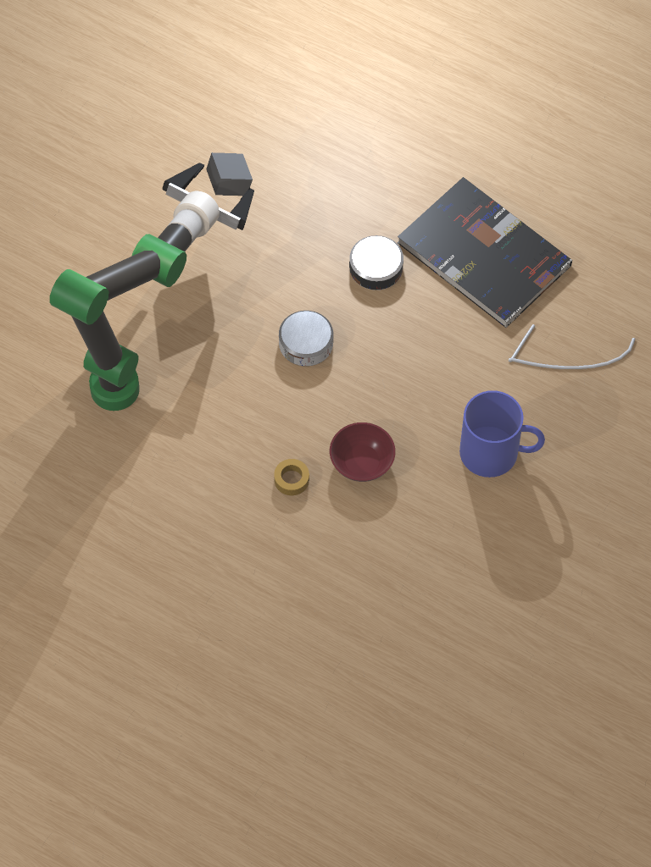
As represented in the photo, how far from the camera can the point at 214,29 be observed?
4.061 metres

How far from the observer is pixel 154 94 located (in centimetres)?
399.6

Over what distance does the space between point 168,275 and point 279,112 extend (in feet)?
1.872

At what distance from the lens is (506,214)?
386.5 centimetres

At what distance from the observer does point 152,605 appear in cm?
355.8

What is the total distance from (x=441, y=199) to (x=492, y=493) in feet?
1.718

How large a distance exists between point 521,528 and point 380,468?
0.233 m

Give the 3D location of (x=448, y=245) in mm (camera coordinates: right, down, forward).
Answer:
(196, -298, 3836)

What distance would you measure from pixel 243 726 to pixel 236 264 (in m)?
0.784

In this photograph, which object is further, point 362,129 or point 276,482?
point 362,129

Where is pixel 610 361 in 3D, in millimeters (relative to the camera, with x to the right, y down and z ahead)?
(443, -113, 3754)

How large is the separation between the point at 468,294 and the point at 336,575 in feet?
1.728

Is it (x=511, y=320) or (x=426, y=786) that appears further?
(x=511, y=320)

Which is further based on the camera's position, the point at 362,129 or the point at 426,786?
the point at 362,129

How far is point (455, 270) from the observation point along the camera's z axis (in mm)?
3815

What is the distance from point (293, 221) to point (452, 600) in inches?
27.87

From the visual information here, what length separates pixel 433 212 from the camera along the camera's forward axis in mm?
3866

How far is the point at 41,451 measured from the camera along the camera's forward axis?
3678 mm

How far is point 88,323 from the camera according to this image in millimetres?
3397

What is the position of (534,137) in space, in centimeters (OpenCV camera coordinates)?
(34.2, -48.5, 396.0)

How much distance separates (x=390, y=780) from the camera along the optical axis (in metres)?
3.431
